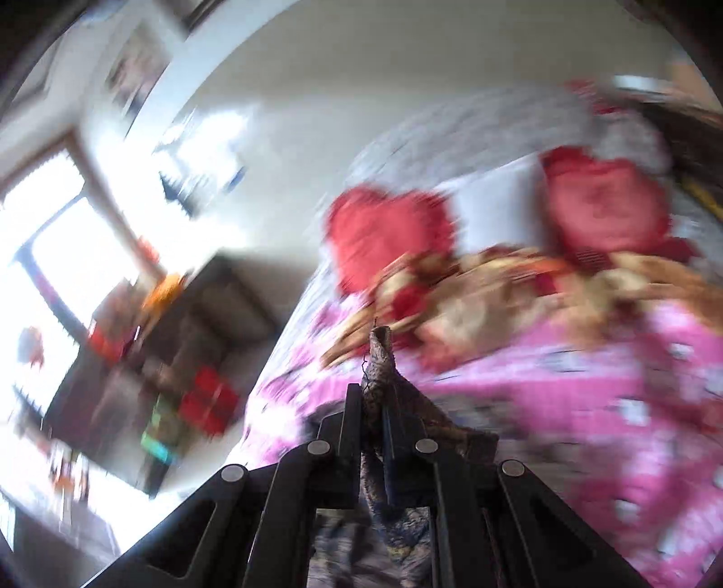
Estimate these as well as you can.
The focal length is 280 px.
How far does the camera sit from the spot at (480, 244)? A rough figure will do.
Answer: It's about 647 mm away.
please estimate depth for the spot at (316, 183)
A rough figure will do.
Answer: Depth: 1181 mm.
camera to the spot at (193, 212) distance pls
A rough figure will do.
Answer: Depth: 1459 mm.
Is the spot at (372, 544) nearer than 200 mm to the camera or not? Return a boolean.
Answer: False
